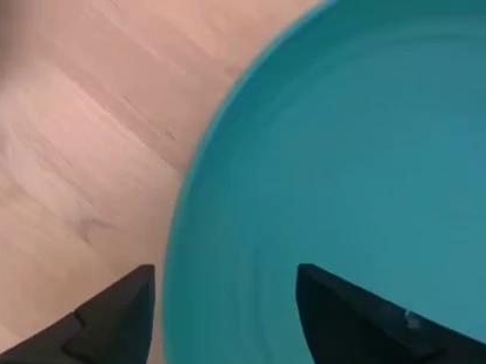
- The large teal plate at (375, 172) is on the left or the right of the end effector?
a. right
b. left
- a
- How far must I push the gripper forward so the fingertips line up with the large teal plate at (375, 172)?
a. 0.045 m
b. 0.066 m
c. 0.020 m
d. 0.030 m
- b
